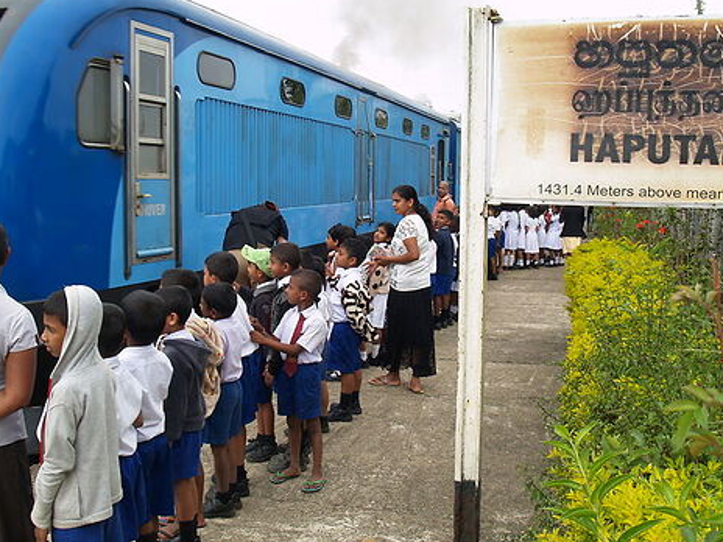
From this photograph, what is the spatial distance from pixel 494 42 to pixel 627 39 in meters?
0.55

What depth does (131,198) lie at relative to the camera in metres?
5.94

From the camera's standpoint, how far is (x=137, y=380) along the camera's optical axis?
346cm

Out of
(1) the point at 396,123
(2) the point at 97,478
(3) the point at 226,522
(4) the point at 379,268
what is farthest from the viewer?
(1) the point at 396,123

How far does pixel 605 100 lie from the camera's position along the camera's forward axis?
3837 mm

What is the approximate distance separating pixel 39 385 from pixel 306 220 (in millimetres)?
4788

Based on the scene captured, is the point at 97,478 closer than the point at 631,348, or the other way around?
the point at 97,478

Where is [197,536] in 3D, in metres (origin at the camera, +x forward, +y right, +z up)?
(4.02, -0.75, -1.21)

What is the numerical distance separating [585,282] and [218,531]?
421cm

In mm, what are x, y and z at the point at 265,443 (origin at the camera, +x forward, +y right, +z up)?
(5648, -612, -1099)

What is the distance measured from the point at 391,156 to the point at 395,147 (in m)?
0.30

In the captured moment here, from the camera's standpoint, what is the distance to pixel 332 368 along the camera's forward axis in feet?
21.1

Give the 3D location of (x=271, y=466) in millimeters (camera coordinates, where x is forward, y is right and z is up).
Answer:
(5398, -547, -1193)

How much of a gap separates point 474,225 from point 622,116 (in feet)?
2.54

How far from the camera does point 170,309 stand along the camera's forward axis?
3.96 m

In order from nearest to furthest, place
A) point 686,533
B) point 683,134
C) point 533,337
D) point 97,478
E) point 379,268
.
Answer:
1. point 686,533
2. point 97,478
3. point 683,134
4. point 379,268
5. point 533,337

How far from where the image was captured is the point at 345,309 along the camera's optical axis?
249 inches

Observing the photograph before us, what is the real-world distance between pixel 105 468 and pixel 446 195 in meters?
9.10

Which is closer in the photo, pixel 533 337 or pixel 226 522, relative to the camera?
pixel 226 522

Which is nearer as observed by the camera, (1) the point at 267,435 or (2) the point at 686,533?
(2) the point at 686,533

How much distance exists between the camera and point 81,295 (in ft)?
9.84

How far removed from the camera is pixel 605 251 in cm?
893

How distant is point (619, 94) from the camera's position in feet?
12.5
